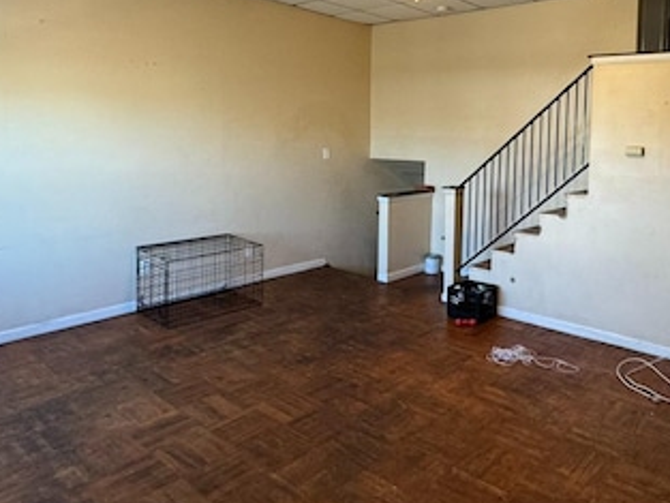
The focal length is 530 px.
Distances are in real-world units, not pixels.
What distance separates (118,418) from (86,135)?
241 cm

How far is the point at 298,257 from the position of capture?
647 cm

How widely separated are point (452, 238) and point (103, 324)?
126 inches

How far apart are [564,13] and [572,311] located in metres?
2.94

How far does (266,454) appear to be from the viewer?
3063mm

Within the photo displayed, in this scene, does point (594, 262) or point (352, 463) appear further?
point (594, 262)

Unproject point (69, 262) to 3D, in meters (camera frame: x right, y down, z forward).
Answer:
(-2.17, 0.02, 4.81)

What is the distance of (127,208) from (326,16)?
3.14m

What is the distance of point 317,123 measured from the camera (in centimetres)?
630

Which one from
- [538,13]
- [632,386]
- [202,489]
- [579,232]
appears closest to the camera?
[202,489]

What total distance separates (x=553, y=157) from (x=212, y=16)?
3.72 meters

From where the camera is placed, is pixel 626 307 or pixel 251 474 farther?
pixel 626 307

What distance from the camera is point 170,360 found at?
13.9ft

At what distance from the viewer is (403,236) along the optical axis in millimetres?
6132

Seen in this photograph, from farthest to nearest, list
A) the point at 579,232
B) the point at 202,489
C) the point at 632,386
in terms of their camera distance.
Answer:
the point at 579,232
the point at 632,386
the point at 202,489

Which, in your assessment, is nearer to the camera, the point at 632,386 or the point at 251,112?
the point at 632,386

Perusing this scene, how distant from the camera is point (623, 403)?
3389 millimetres

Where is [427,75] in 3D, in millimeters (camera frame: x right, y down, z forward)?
(1147, -2178, 6142)

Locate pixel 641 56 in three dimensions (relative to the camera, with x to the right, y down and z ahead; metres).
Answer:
(2.34, -1.48, 3.60)

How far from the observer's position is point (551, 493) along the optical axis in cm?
264

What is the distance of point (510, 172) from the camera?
18.3 feet

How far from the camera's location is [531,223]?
5263 mm

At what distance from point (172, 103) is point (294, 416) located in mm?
3160
